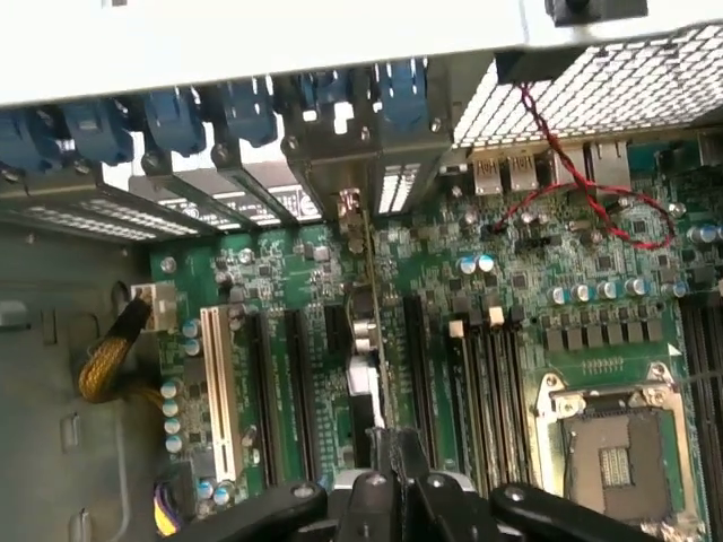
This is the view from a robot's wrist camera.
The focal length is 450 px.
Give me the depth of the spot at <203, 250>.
237 millimeters
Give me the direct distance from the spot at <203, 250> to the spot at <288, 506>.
172 millimeters
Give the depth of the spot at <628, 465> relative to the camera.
228 millimeters
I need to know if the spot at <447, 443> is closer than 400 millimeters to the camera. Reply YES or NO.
YES
